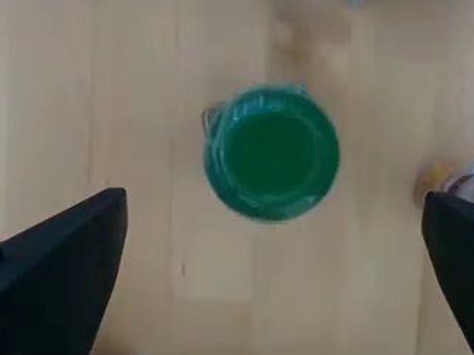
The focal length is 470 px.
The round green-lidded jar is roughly 4.3 centimetres across.
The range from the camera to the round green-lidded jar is 15.1 centimetres.
